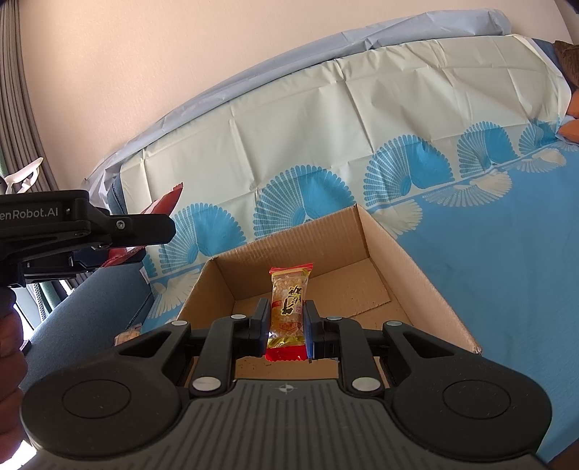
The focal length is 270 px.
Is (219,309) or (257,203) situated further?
(257,203)

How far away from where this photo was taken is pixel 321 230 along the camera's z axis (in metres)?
0.44

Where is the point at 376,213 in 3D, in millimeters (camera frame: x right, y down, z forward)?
(224, -73, 645)

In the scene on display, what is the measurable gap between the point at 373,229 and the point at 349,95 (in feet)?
1.49

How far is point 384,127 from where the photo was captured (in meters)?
0.63

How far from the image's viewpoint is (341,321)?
95 mm

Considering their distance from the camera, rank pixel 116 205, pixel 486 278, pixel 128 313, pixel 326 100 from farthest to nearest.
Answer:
pixel 116 205
pixel 326 100
pixel 128 313
pixel 486 278

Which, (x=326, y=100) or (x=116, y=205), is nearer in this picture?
(x=326, y=100)

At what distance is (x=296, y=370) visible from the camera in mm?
307

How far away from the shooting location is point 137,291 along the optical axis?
65.0 cm

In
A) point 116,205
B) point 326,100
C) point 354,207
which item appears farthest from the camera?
point 116,205

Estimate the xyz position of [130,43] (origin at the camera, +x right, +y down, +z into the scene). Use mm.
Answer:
(-596, -761, 684)

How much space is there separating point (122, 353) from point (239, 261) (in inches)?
15.88

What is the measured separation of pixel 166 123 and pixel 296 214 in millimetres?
474

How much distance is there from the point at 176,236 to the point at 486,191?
32.63 inches

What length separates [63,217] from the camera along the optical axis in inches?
3.39

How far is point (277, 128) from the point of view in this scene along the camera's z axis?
2.167 ft

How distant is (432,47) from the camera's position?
1.876ft

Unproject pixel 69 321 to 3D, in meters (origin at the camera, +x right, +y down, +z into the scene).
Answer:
(-0.462, 0.167, 0.417)

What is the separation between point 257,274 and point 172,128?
0.53 metres

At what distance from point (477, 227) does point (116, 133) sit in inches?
45.48

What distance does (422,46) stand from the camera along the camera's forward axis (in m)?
0.58

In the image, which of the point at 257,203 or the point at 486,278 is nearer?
the point at 486,278
